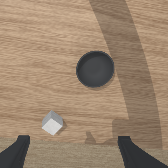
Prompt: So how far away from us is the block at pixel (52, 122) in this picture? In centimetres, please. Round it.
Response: about 39 centimetres

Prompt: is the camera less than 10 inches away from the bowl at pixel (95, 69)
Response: no

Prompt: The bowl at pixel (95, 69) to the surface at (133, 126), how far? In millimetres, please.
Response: about 201 millimetres

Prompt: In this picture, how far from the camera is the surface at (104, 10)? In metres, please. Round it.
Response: about 0.35 metres

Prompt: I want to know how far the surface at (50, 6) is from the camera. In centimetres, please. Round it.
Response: about 33 centimetres

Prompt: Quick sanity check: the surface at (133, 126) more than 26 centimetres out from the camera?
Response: yes

